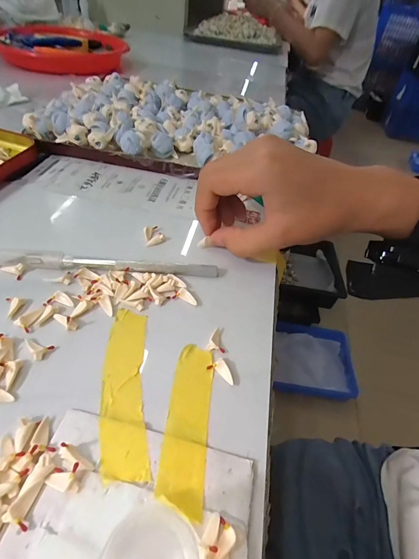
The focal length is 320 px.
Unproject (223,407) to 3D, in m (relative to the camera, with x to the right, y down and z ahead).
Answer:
(0.007, 0.065, 0.162)

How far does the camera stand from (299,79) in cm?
114.2

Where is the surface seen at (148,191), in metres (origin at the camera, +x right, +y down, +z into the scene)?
(-0.056, -0.081, 0.293)

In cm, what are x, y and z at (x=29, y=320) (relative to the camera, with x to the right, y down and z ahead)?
(-10.2, 2.3, 18.1)

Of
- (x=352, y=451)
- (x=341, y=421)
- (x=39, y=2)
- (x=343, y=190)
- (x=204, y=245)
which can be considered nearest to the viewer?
(x=343, y=190)

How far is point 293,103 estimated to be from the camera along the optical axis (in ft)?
3.788

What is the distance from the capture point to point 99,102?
36.7 centimetres

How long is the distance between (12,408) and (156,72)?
661mm

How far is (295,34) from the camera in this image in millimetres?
1020

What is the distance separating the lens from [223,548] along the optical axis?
11.6 cm

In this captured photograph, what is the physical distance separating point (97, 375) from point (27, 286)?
80mm

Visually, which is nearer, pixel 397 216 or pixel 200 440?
pixel 200 440

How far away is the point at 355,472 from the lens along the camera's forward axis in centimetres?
31.0

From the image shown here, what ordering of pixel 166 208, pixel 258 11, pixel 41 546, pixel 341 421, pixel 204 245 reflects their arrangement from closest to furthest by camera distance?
pixel 41 546 → pixel 204 245 → pixel 166 208 → pixel 341 421 → pixel 258 11

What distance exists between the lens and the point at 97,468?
5.25 inches

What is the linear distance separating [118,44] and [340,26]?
1310 millimetres

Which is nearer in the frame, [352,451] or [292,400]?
[352,451]

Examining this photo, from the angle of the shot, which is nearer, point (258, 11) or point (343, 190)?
point (343, 190)

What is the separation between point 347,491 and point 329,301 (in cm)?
85.5

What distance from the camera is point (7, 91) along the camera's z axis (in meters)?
0.392

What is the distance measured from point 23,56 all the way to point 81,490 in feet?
1.983

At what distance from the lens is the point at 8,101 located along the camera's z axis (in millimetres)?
392

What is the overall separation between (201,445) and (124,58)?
68.0cm
